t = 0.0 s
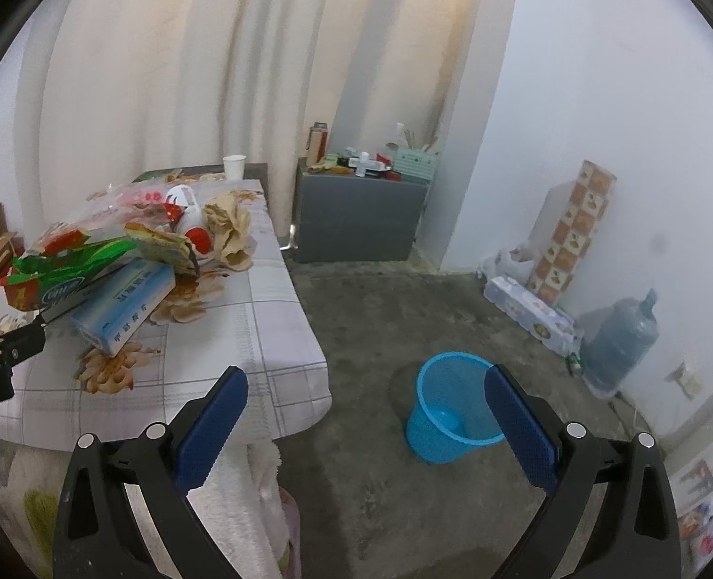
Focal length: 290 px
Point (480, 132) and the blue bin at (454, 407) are 41.2 inches apart.
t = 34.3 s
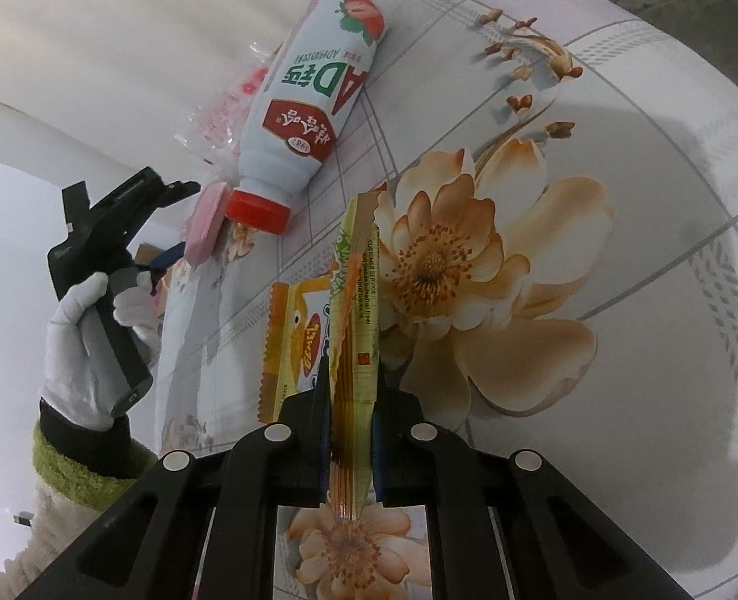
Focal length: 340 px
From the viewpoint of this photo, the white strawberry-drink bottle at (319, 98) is 7.0 inches away.
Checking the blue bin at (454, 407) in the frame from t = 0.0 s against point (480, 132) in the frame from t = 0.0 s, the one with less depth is the blue bin at (454, 407) in the frame from t = 0.0 s.
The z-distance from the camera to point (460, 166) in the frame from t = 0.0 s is 44.1 inches.
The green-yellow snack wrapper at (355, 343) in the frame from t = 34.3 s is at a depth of 4.1 inches.
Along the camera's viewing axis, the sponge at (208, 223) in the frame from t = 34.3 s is 11.9 inches out.
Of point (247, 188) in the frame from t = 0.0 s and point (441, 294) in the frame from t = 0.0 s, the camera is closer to point (247, 188) in the frame from t = 0.0 s.
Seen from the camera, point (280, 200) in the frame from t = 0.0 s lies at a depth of 43.0 inches.
